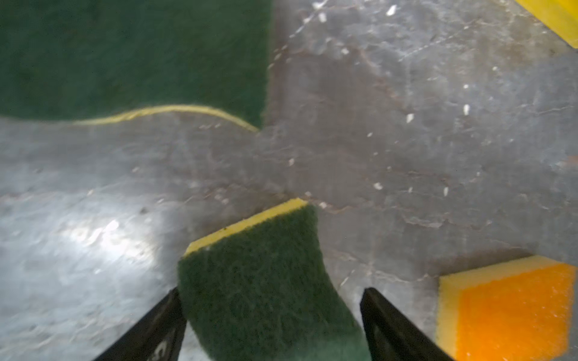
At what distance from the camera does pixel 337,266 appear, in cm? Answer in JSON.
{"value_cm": 12.9}
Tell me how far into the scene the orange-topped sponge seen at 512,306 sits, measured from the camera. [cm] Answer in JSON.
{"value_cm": 14.5}
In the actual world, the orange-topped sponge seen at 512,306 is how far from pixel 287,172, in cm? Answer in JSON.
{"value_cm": 18.8}
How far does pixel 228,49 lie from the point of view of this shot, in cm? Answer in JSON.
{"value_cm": 7.9}
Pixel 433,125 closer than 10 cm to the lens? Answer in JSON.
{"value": false}
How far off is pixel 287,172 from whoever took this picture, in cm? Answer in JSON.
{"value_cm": 11.5}
